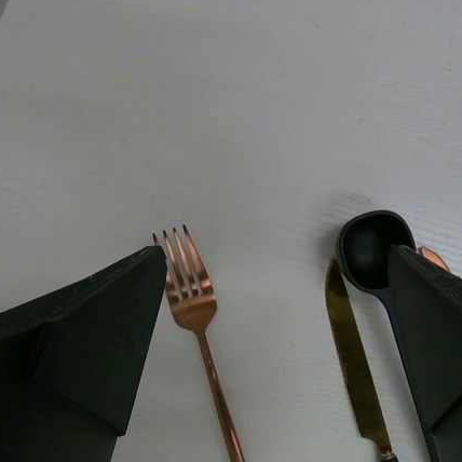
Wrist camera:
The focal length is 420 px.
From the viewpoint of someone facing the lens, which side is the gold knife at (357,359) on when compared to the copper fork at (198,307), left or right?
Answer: Left
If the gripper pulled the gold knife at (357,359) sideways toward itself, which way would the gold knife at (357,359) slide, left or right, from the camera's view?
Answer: Left
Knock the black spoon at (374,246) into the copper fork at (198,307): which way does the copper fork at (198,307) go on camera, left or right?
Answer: Left
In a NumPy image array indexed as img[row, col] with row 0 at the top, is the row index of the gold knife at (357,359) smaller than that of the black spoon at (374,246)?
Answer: No
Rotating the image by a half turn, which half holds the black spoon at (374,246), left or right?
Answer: Left
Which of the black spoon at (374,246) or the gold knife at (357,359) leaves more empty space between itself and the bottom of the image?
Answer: The black spoon
